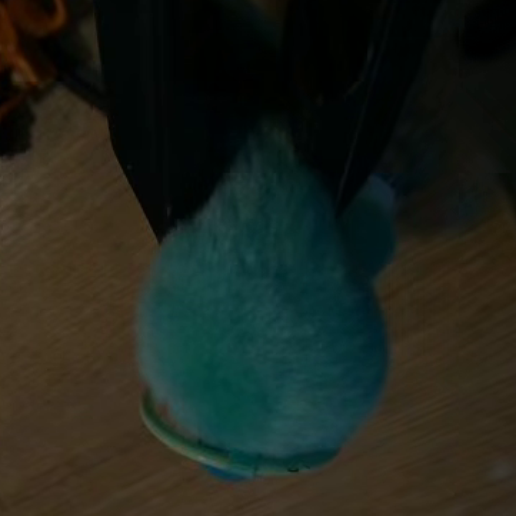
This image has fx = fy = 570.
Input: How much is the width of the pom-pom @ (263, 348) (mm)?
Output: 40
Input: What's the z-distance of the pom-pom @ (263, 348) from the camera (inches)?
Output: 3.1
